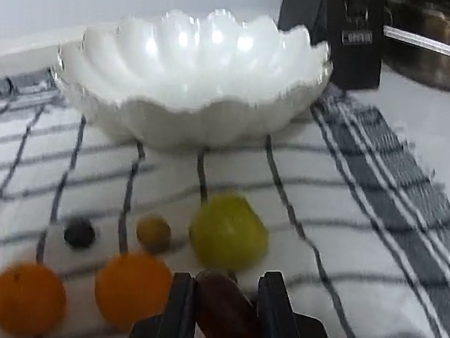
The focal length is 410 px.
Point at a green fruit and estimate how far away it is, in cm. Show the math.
Position in the image: (228, 232)
Endpoints: (204, 200), (248, 270)
Size in pixels = sqrt((248 - 204)^2 + (270 - 200)^2) = 83 px
Actual size: about 4.9 cm
Depth = focal length * actual size / size in pixels = 410 * 4.9 / 83 = 24.2 cm
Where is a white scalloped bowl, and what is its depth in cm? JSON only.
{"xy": [195, 89], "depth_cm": 46.0}
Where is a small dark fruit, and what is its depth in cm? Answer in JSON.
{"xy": [79, 233], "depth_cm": 26.4}
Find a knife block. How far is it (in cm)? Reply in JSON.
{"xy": [343, 16], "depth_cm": 43.0}
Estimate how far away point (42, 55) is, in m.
0.52
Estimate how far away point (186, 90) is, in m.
0.46
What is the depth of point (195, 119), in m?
0.31
